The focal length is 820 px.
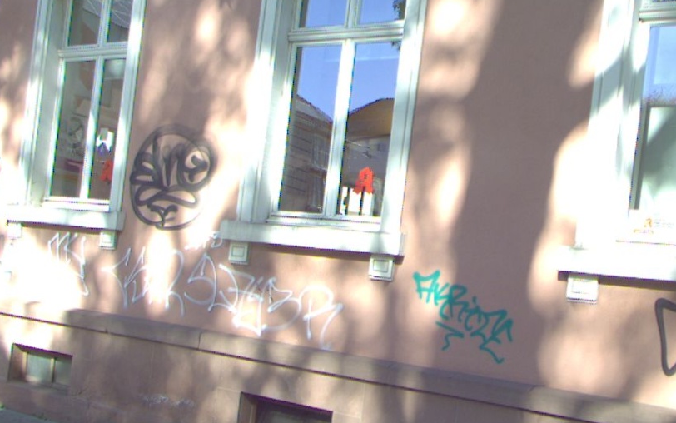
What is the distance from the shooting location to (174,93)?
647 centimetres

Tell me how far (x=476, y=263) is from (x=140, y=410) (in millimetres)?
2844

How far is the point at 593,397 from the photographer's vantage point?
14.0ft

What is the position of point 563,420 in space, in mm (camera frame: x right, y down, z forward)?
(1219, 1081, 4275)

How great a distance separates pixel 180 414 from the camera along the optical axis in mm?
5859

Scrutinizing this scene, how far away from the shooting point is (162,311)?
619 centimetres

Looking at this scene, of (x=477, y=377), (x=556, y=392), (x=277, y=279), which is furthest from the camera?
(x=277, y=279)

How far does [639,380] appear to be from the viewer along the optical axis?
4.18 meters

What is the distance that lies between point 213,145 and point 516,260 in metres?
2.50

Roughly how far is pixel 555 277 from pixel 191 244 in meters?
2.79

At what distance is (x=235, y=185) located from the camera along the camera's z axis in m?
5.97

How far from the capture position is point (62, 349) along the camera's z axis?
6.69 metres

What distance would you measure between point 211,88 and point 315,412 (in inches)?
95.1

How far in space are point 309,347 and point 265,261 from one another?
68 cm

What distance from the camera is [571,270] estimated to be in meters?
4.43

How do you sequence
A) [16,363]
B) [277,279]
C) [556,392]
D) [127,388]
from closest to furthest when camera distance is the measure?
1. [556,392]
2. [277,279]
3. [127,388]
4. [16,363]

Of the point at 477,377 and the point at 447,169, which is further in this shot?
the point at 447,169

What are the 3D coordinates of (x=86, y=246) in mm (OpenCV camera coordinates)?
(-2002, 283, 6765)

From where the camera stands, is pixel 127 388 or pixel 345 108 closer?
pixel 345 108

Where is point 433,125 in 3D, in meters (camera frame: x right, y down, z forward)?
(0.60, -0.50, 5.14)

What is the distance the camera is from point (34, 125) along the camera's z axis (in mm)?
7404

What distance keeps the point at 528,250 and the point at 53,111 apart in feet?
15.4

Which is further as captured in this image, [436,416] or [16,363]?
[16,363]
